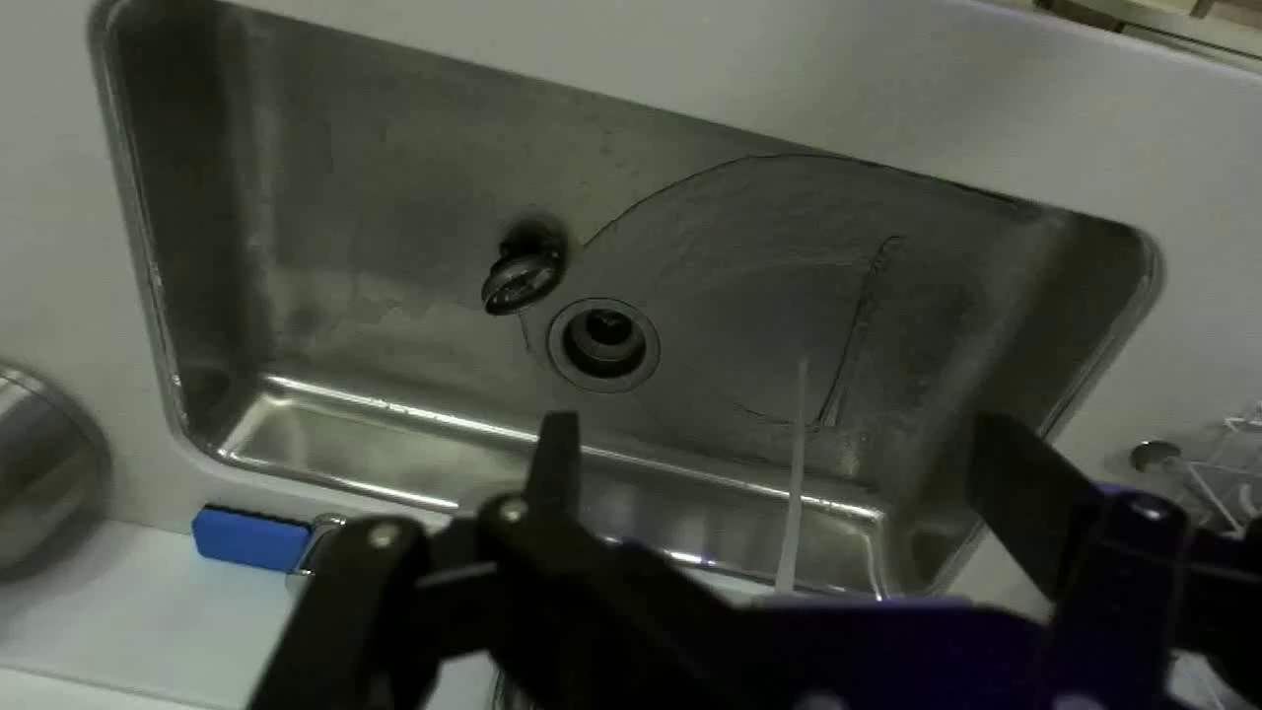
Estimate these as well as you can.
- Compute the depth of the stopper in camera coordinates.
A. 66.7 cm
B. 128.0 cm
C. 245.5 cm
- A. 66.7 cm
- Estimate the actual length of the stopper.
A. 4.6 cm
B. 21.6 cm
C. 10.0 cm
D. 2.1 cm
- C. 10.0 cm
